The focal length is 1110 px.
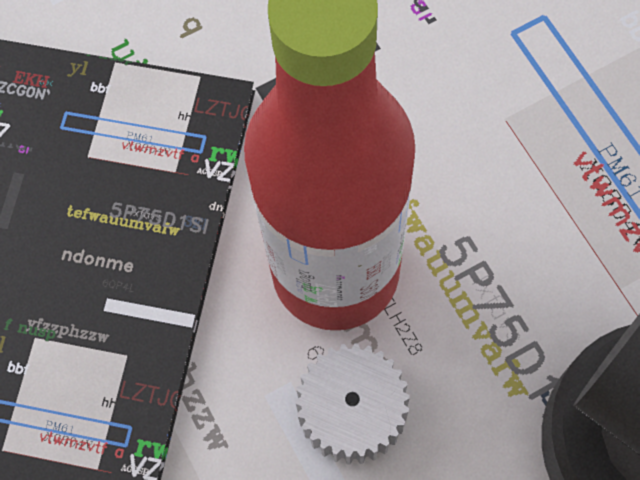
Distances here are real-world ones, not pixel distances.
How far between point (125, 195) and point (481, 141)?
0.172 meters

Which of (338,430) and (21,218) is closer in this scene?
(338,430)

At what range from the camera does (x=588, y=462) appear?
45.1cm

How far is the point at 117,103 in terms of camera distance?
21.21 inches

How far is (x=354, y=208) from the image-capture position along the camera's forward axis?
37.2cm

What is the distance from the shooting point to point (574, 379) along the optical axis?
46.3 centimetres

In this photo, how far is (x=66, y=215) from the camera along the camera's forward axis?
520 mm

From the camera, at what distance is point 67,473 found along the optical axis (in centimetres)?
48.1

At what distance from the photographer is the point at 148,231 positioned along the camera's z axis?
516mm

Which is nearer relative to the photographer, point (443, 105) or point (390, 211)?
point (390, 211)

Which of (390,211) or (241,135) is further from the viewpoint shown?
(241,135)

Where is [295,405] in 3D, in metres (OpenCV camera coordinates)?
(-0.011, 0.074, 0.498)

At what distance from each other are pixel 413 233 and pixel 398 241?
89mm

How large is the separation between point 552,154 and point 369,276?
0.142 meters

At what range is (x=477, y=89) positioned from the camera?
1.794 feet

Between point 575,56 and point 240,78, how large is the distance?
0.167m

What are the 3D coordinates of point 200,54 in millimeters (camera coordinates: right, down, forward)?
(-60, -93, 558)
